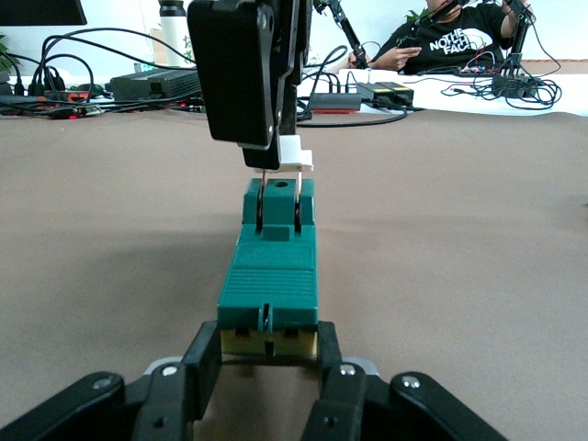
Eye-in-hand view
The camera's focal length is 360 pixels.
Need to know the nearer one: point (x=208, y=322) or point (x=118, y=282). point (x=208, y=322)
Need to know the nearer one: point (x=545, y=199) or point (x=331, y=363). point (x=331, y=363)
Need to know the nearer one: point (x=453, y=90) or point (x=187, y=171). point (x=187, y=171)
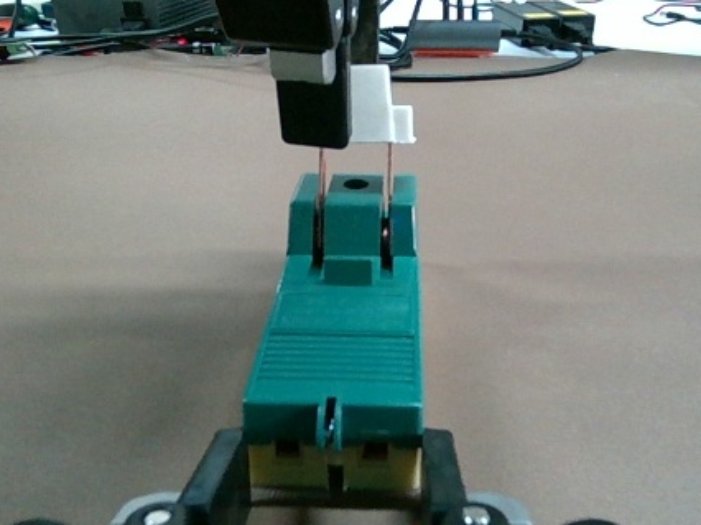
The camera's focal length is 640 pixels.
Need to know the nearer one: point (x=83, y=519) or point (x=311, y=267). point (x=83, y=519)
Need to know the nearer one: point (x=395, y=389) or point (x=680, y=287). point (x=395, y=389)
